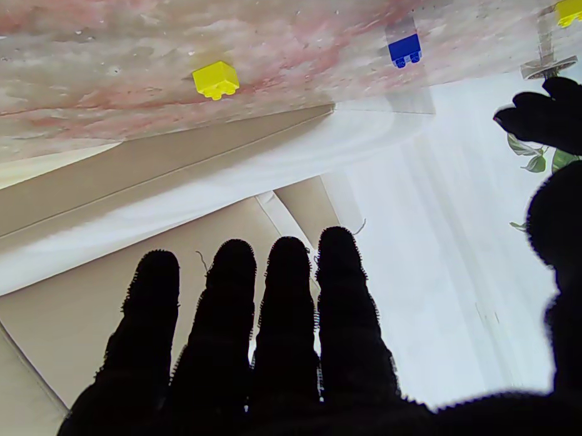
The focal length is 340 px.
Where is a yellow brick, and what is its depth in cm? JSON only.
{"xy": [215, 77], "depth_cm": 32.2}
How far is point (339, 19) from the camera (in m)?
0.285
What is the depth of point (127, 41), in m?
0.236
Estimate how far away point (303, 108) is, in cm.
58.8
